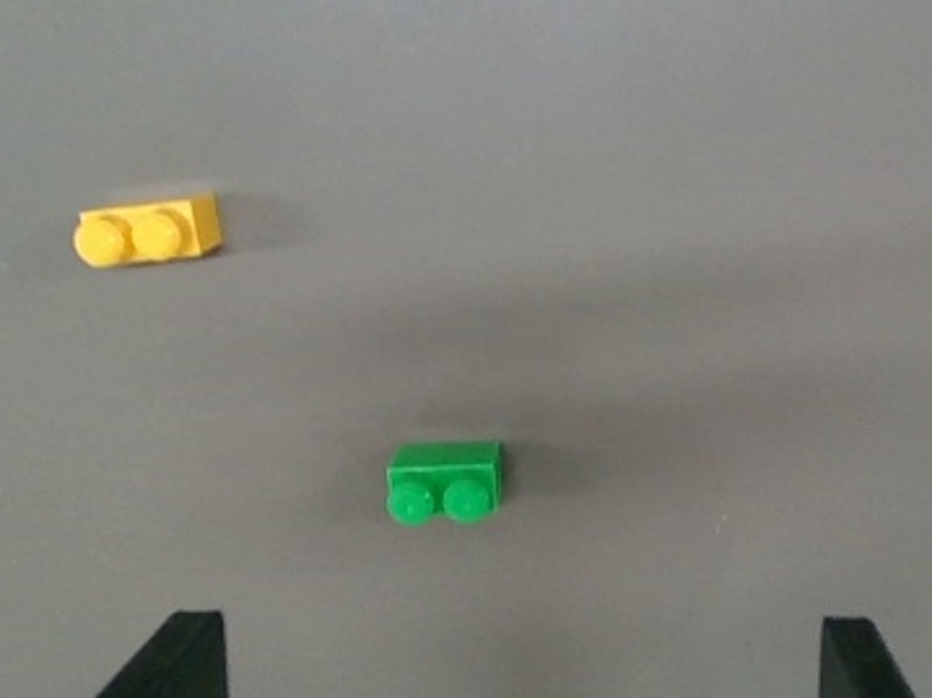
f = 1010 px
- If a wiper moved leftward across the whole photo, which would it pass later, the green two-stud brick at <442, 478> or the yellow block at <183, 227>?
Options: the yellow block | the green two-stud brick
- the yellow block
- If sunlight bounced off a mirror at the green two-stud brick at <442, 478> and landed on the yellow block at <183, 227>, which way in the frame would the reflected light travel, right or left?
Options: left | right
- left
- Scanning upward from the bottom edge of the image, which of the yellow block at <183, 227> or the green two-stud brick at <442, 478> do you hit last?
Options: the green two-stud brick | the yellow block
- the yellow block
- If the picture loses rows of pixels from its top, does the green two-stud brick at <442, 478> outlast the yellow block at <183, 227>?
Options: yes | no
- yes
